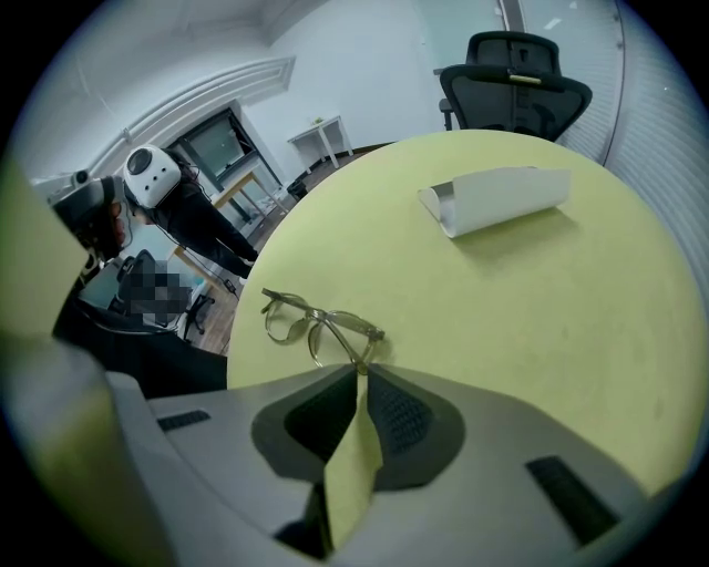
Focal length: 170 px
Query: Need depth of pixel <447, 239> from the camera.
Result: About 15.2 centimetres.
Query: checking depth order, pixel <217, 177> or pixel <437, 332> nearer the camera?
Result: Pixel <437, 332>.
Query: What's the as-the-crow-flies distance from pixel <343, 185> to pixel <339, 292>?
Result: About 24.0 centimetres.
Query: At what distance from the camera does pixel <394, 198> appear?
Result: About 21.8 centimetres.
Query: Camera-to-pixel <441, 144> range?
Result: About 28.4 centimetres.
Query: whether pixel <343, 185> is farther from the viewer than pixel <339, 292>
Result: Yes.
